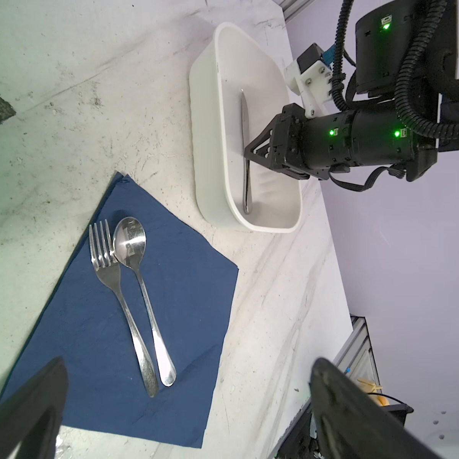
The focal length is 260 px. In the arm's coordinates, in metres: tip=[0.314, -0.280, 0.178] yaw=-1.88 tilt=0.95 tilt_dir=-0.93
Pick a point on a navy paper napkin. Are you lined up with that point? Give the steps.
Navy paper napkin: at (82, 332)
Spot straight below the gripper: (67, 334)
Gap right in the picture ≈ 0.012 m
Gap up in the picture ≈ 0.001 m
Picture right, in the arm's axes = (cos(yaw), sin(yaw)) = (cos(-1.88), sin(-1.88)) = (-0.304, -0.953)
Picture up, in the arm's axes = (-sin(yaw), cos(yaw)) = (0.953, -0.304)
Move = gap right * picture right + gap up * picture up = 0.012 * (-0.304, -0.953) + 0.001 * (0.953, -0.304) = (-0.003, -0.012) m
Target = tip + move = (0.314, -0.280) + (-0.003, -0.012) = (0.311, -0.292) m
Length of the move = sqrt((-0.003)^2 + (-0.012)^2) = 0.012 m
Lined up (within 0.02 m)? 0.012 < 0.02, so yes
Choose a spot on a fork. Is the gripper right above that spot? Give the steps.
Fork: at (105, 263)
Spot straight below the gripper: (67, 334)
Gap right in the picture ≈ 0.025 m
Gap up in the picture ≈ 0.055 m
Picture right, in the arm's axes = (cos(yaw), sin(yaw)) = (cos(-1.88), sin(-1.88)) = (-0.304, -0.953)
Picture up, in the arm's axes = (-sin(yaw), cos(yaw)) = (0.953, -0.304)
Move = gap right * picture right + gap up * picture up = 0.025 * (-0.304, -0.953) + 0.055 * (0.953, -0.304) = (0.045, -0.041) m
Target = tip + move = (0.314, -0.280) + (0.045, -0.041) = (0.359, -0.321) m
Length of the move = sqrt(0.045^2 + (-0.041)^2) = 0.061 m
Lined up (within 0.02 m)? 0.061 >= 0.02, so no
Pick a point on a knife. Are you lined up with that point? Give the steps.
Knife: at (243, 101)
Spot straight below the gripper: (67, 334)
Gap right in the picture ≈ 0.230 m
Gap up in the picture ≈ 0.316 m
Picture right, in the arm's axes = (cos(yaw), sin(yaw)) = (cos(-1.88), sin(-1.88)) = (-0.304, -0.953)
Picture up, in the arm's axes = (-sin(yaw), cos(yaw)) = (0.953, -0.304)
Move = gap right * picture right + gap up * picture up = 0.230 * (-0.304, -0.953) + 0.316 * (0.953, -0.304) = (0.231, -0.315) m
Target = tip + move = (0.314, -0.280) + (0.231, -0.315) = (0.545, -0.595) m
Length of the move = sqrt(0.231^2 + (-0.315)^2) = 0.391 m
Lined up (within 0.02 m)? 0.391 >= 0.02, so no
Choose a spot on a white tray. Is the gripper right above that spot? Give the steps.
White tray: at (233, 67)
Spot straight below the gripper: (67, 334)
Gap right in the picture ≈ 0.189 m
Gap up in the picture ≈ 0.341 m
Picture right, in the arm's axes = (cos(yaw), sin(yaw)) = (cos(-1.88), sin(-1.88)) = (-0.304, -0.953)
Picture up, in the arm's axes = (-sin(yaw), cos(yaw)) = (0.953, -0.304)
Move = gap right * picture right + gap up * picture up = 0.189 * (-0.304, -0.953) + 0.341 * (0.953, -0.304) = (0.268, -0.284) m
Target = tip + move = (0.314, -0.280) + (0.268, -0.284) = (0.582, -0.564) m
Length of the move = sqrt(0.268^2 + (-0.284)^2) = 0.390 m
Lined up (within 0.02 m)? 0.390 >= 0.02, so no
